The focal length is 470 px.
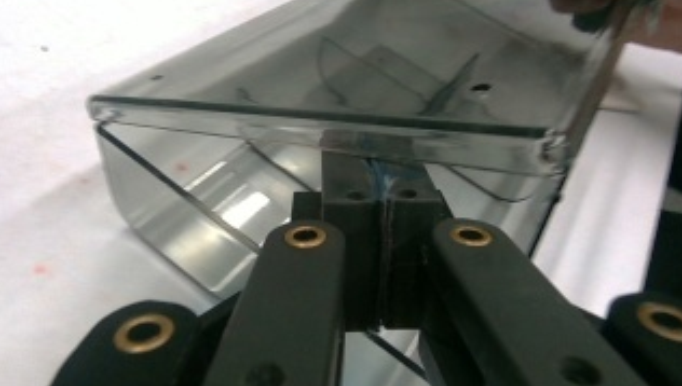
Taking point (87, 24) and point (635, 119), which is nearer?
point (87, 24)

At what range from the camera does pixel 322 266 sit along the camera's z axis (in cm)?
7.1

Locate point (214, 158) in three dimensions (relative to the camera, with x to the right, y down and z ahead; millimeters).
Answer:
(-52, -14, 193)

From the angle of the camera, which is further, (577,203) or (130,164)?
(577,203)

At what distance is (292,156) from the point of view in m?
0.204

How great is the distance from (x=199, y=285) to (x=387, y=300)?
9.2cm

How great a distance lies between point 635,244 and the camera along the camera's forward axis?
22.4 cm

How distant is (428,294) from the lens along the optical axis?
0.275 feet

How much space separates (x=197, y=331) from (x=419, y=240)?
0.042m

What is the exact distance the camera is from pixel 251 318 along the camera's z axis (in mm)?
61

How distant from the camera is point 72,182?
170 mm

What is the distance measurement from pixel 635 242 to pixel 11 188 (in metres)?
0.266

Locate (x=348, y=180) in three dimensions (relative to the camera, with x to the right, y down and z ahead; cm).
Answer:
(0.1, -0.3, 9.3)

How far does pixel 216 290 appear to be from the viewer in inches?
6.06

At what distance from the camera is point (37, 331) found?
0.447 ft

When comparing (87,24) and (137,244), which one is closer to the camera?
(137,244)

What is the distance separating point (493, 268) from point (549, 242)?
157 mm
